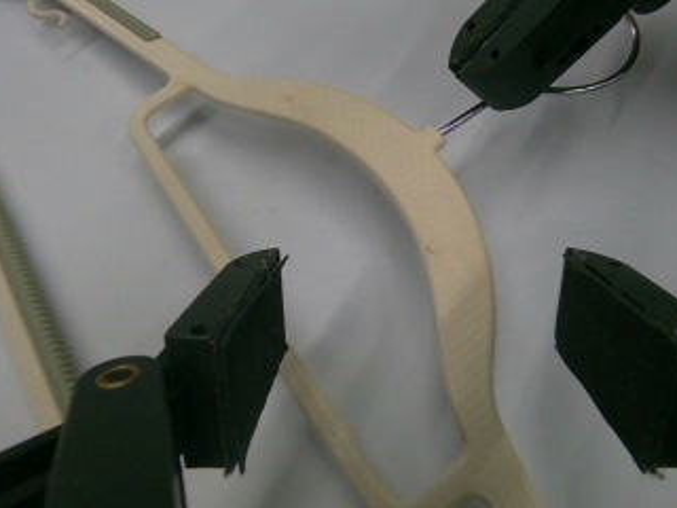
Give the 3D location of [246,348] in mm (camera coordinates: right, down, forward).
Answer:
(-15, 15, 77)

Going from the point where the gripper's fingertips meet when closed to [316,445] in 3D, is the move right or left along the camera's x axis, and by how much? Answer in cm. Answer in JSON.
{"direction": "left", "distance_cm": 2.5}

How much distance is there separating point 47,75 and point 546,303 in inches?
8.06

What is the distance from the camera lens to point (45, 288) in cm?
14.4

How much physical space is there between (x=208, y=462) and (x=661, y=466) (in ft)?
0.227

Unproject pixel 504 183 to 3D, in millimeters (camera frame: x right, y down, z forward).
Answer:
(57, -25, 154)

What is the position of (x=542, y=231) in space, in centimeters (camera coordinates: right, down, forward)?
(6.7, -0.7, 14.5)

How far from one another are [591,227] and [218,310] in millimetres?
125

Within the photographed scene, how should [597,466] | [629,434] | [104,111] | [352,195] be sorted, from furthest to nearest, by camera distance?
[104,111] → [352,195] → [597,466] → [629,434]

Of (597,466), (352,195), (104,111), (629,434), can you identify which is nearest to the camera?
(629,434)

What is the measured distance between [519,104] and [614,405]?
89mm

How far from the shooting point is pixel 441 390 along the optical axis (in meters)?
0.124

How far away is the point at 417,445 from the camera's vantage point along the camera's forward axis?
0.384 feet

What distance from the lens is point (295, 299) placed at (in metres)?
0.138

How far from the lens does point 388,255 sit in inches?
5.64

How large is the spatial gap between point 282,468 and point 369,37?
0.546 ft

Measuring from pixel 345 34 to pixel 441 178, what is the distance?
9.0cm

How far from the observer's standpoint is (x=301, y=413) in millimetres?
123

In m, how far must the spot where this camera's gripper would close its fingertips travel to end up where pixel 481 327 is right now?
0.029

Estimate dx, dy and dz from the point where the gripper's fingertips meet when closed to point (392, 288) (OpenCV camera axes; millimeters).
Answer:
(-3, 4, 27)

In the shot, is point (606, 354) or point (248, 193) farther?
point (248, 193)

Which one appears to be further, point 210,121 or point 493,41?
point 210,121

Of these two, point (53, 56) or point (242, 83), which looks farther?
point (53, 56)

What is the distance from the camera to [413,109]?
0.564ft

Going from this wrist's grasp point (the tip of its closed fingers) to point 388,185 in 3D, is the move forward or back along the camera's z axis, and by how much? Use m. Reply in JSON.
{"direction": "forward", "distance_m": 0.032}

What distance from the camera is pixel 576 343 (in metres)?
0.086

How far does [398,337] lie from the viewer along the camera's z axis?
0.430 ft
